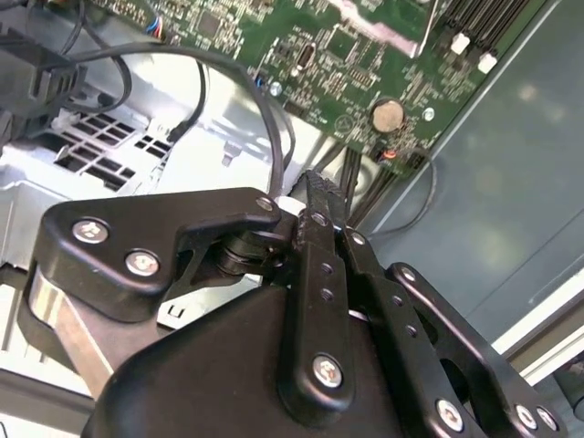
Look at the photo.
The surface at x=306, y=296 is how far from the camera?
78 millimeters
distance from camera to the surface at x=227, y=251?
109 millimeters
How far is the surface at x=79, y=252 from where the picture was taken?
64 millimeters
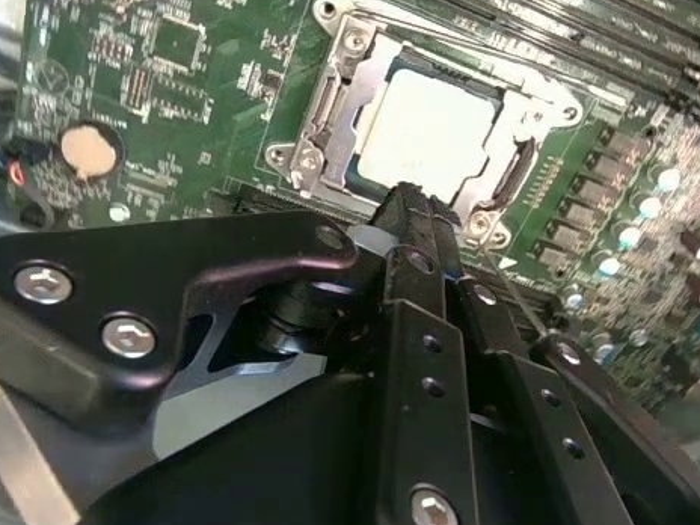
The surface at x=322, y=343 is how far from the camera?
112 millimeters
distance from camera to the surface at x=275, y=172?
232 millimeters
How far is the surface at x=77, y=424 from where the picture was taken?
68 millimeters
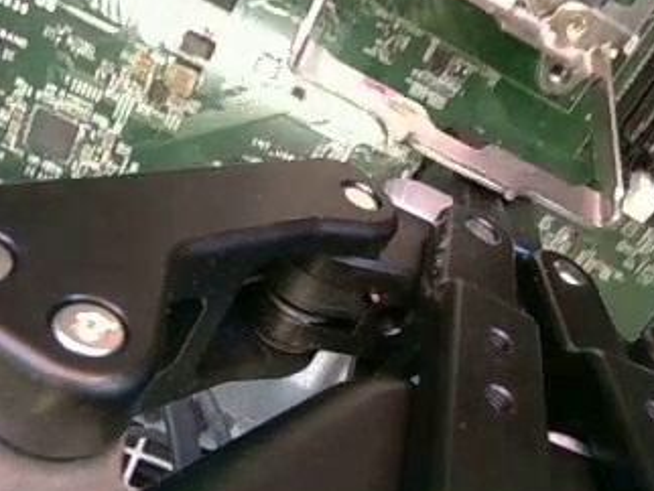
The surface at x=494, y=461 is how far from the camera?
72 millimeters
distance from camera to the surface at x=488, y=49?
183 millimeters
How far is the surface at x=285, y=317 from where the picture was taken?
109 millimeters
